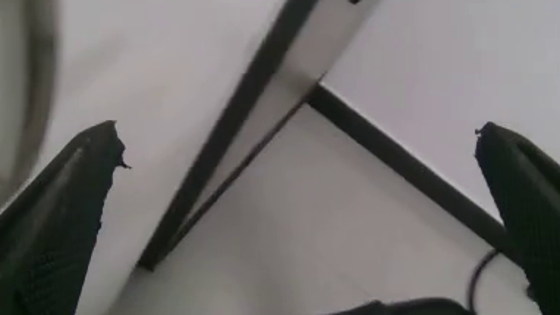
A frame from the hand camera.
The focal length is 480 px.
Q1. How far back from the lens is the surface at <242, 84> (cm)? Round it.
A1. Looks like 44 centimeters.

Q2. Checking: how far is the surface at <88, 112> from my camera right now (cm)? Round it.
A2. Around 24 centimeters.

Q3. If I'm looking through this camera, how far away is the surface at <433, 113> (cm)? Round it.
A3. It's about 102 centimeters away.

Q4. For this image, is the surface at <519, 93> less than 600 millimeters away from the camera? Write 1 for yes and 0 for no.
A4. 0

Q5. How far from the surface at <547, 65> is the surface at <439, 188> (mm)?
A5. Around 350 millimeters.

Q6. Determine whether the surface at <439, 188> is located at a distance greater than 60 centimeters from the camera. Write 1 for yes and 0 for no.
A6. 1

